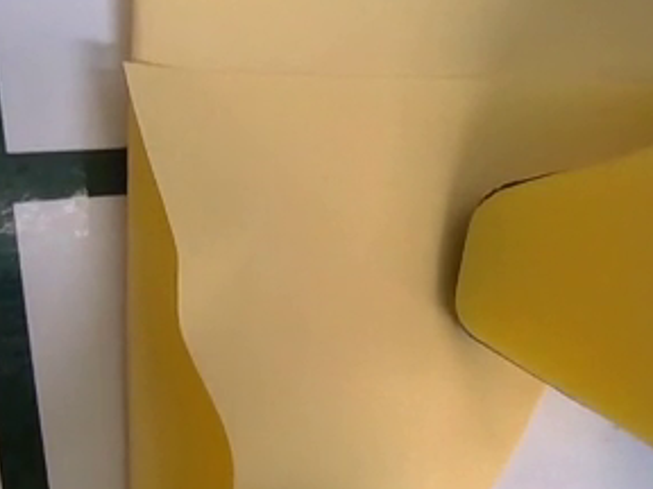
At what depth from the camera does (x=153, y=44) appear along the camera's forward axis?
81mm

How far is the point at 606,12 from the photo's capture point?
118mm

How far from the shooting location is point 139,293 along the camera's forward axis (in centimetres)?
7.9

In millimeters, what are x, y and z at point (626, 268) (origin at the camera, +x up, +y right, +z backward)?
(-2, 28, -83)

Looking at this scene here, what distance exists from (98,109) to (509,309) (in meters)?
0.045

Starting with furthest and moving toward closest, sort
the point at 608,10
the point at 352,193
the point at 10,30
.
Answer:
the point at 608,10
the point at 352,193
the point at 10,30

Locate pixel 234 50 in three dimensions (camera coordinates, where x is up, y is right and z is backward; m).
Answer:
(0.018, -0.009, -0.086)

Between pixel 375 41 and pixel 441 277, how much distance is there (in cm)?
2.6

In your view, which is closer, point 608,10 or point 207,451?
point 207,451

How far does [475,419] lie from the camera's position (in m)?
0.104

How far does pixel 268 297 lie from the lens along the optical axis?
8.7 cm

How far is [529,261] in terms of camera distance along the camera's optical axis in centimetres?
9.3

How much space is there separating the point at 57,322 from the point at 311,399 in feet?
0.090

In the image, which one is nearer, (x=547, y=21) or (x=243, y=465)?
(x=243, y=465)

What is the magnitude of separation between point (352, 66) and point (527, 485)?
5.6 cm

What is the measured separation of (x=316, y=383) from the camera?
91 millimetres

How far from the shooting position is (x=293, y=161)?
0.293 ft

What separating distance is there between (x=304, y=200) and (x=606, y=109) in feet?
0.161

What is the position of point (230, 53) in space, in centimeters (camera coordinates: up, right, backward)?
(1.7, -0.9, -8.5)

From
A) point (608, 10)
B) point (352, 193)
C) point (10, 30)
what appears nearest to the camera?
point (10, 30)

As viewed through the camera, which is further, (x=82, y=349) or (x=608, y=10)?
(x=608, y=10)

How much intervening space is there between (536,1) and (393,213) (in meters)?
0.034

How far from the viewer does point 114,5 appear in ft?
0.258
